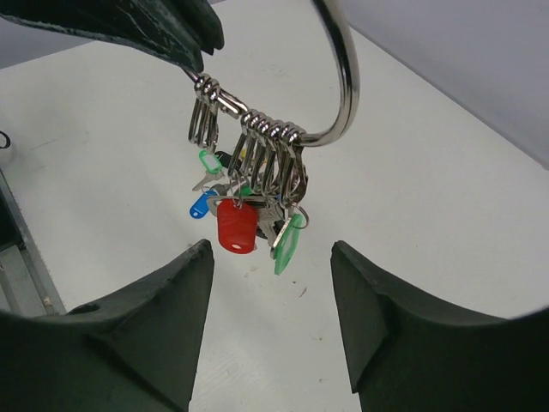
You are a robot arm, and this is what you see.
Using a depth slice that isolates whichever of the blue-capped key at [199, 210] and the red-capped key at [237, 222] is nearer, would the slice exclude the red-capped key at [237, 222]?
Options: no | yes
no
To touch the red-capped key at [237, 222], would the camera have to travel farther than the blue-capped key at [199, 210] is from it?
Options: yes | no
no
